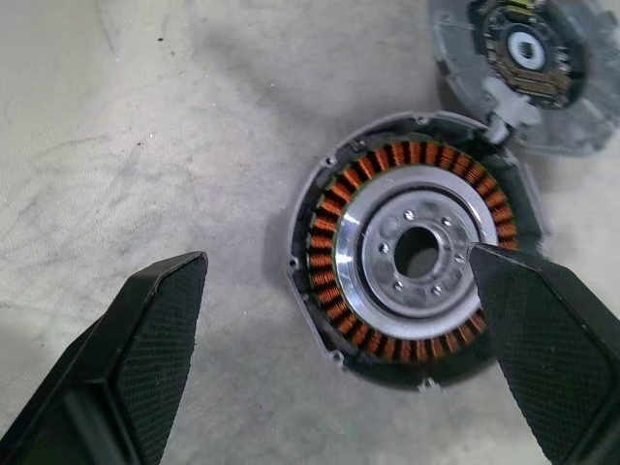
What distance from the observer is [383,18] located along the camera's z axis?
0.152 m

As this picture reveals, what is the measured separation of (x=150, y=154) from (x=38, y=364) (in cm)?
8.5

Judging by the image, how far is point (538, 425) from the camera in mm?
72

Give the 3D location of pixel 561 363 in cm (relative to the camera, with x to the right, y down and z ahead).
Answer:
(4.5, 2.3, 6.6)

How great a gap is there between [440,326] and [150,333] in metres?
0.099

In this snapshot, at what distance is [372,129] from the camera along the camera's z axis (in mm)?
127

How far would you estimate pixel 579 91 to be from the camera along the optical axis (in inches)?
5.75

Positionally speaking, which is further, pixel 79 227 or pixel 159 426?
pixel 79 227

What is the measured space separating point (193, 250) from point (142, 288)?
72mm

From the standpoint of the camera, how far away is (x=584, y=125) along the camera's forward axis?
14.2cm

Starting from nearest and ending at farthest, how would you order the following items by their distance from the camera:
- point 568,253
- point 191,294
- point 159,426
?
point 159,426 < point 191,294 < point 568,253

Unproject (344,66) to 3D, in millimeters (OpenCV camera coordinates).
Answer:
(15, -65, 150)

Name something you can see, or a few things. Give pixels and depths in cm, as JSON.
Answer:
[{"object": "lid", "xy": [528, 58], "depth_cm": 14.5}, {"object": "motor housing", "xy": [334, 247], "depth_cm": 12.7}]

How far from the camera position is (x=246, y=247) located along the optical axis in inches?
5.68

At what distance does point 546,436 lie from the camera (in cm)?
7.0

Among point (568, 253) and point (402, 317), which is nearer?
point (402, 317)

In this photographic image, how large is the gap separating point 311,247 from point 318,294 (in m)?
0.016

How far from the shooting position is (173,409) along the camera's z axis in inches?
3.01
